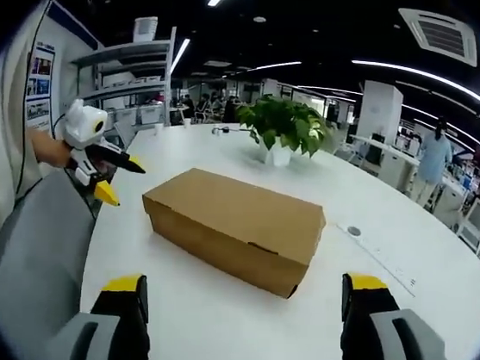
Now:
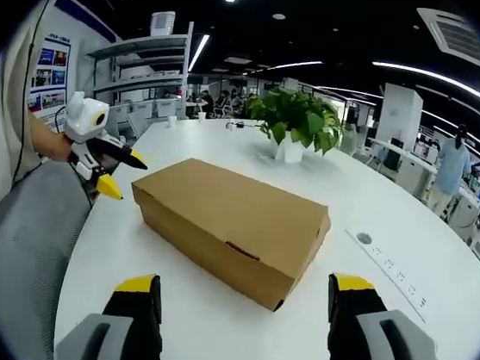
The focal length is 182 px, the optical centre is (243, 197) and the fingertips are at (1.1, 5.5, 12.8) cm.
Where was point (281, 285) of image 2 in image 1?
[295, 273]
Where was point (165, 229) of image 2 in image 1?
[178, 236]
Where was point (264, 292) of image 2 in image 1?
[278, 282]
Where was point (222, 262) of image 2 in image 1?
[237, 260]
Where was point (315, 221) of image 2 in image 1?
[314, 220]
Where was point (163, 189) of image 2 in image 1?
[174, 199]
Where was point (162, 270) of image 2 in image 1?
[177, 273]
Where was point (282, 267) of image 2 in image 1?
[296, 257]
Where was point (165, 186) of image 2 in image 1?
[175, 196]
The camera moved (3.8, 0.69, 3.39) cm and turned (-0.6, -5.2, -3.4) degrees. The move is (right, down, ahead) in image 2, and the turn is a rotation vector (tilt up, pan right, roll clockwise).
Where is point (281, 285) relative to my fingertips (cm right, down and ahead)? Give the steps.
Same point in image 1: (295, 273)
Lens distortion: too large to triangulate
Depth ~ 16.5 cm
Right of the camera ~ 3.8 cm
Down from the camera ~ 8.8 cm
Offset = (right, down, depth) - fingertips = (3.8, 8.8, 16.5) - (1.1, 5.5, 12.8) = (2.7, 3.3, 3.7) cm
Would the fingertips close on that exact spot? no
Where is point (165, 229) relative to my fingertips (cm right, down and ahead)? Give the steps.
Same point in image 1: (178, 236)
Lens distortion: too large to triangulate
Depth ~ 27.1 cm
Right of the camera ~ -12.7 cm
Down from the camera ~ 5.1 cm
Offset = (right, down, depth) - fingertips = (-12.7, 5.1, 27.1) - (1.1, 5.5, 12.8) = (-13.8, -0.4, 14.3) cm
Would the fingertips close on that exact spot? no
